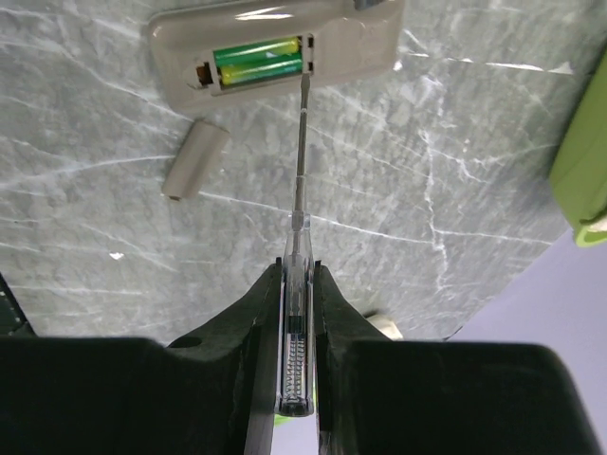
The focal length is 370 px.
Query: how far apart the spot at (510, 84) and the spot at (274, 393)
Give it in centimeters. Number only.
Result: 29.8
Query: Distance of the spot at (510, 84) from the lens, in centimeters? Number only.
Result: 29.3
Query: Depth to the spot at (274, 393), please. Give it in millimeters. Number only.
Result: 109
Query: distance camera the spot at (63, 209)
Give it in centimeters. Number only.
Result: 23.5
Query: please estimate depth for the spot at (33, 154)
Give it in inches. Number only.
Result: 8.0
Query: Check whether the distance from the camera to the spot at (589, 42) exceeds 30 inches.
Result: nope
